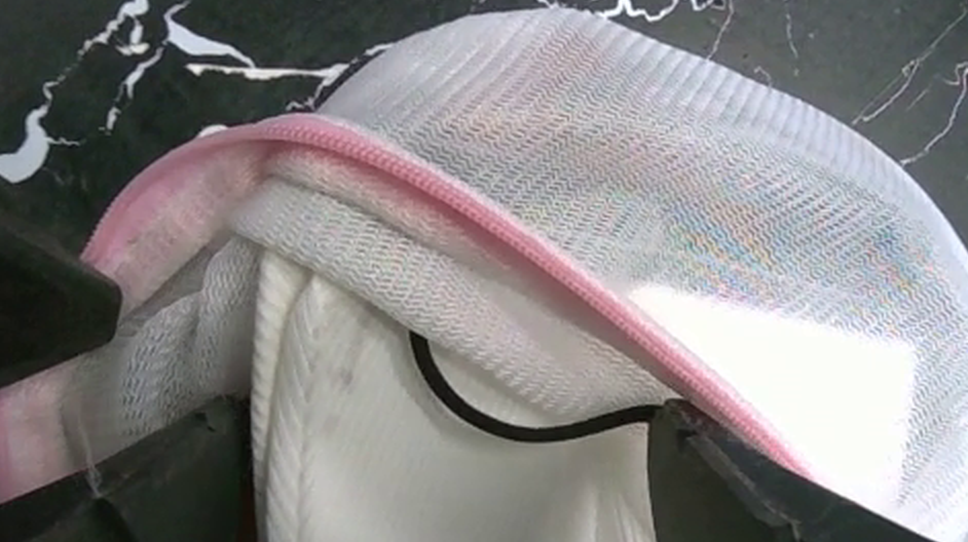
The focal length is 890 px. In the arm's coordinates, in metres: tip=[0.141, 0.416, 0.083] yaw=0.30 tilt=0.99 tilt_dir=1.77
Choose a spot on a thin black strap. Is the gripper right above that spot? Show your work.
Thin black strap: pixel (535, 436)
Spot straight below the gripper: (443, 418)
Offset right in the image ~ 0.015 m
Offset up in the image ~ -0.003 m
Image right, in the arm's axes = (cos(yaw), sin(yaw)) = (cos(0.30), sin(0.30)) = (0.955, 0.296)
Image up, in the arm's axes = (-sin(yaw), cos(yaw)) = (-0.296, 0.955)
Move = offset right * image right + offset up * image up = 0.015 * (0.955, 0.296) + (-0.003) * (-0.296, 0.955) = (0.015, 0.002) m
New position = tip + move = (0.141, 0.416) + (0.015, 0.002) = (0.156, 0.418) m
Length of the move = sqrt(0.015**2 + 0.002**2) = 0.015 m
Lined up (within 0.02 m)? 0.015 < 0.02, so yes
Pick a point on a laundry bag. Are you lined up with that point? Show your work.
Laundry bag: pixel (564, 233)
Spot straight below the gripper: (443, 418)
Offset right in the image ~ 0.017 m
Offset up in the image ~ 0.028 m
Image right, in the arm's axes = (cos(yaw), sin(yaw)) = (cos(0.30), sin(0.30)) = (0.955, 0.296)
Image up, in the arm's axes = (-sin(yaw), cos(yaw)) = (-0.296, 0.955)
Move = offset right * image right + offset up * image up = 0.017 * (0.955, 0.296) + 0.028 * (-0.296, 0.955) = (0.008, 0.032) m
New position = tip + move = (0.141, 0.416) + (0.008, 0.032) = (0.149, 0.448) m
Length of the move = sqrt(0.008**2 + 0.032**2) = 0.033 m
Lined up (within 0.02 m)? 0.033 >= 0.02, so no
